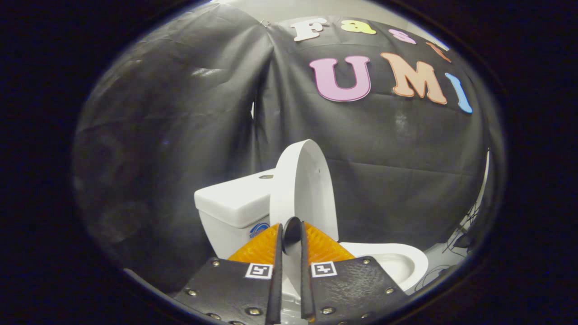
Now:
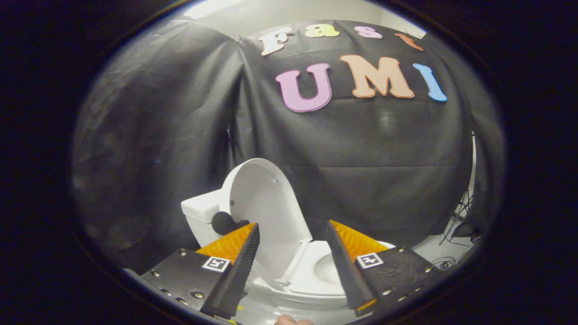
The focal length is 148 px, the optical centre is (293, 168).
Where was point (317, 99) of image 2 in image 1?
[355, 90]
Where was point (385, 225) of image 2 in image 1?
[404, 230]
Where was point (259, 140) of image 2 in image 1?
[286, 125]
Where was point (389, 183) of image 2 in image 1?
[416, 187]
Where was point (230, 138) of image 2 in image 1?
[253, 120]
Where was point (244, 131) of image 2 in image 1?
[270, 114]
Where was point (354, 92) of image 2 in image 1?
[394, 89]
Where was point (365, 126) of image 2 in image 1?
[401, 125]
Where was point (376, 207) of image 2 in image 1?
[400, 210]
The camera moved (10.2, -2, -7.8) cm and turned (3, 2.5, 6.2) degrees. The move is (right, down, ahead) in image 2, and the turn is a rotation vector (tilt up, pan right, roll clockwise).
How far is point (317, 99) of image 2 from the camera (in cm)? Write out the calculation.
Same point in image 1: (355, 90)
Lens distortion: too large to triangulate
Depth by eye ~ 70.7 cm
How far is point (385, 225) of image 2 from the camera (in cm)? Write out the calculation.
Same point in image 1: (404, 230)
Lens distortion: too large to triangulate
Depth by eye ~ 64.4 cm
